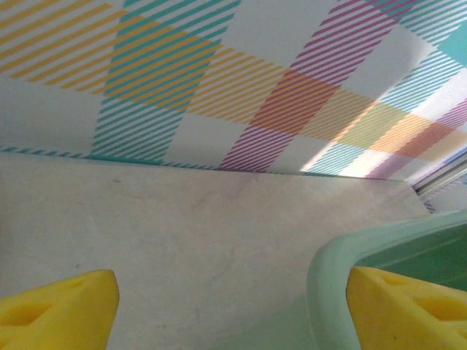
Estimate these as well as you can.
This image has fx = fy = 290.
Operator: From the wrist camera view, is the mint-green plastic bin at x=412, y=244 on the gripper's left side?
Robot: No.
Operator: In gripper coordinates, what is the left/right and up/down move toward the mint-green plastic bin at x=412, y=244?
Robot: 4.6 inches right; 1.8 inches down.
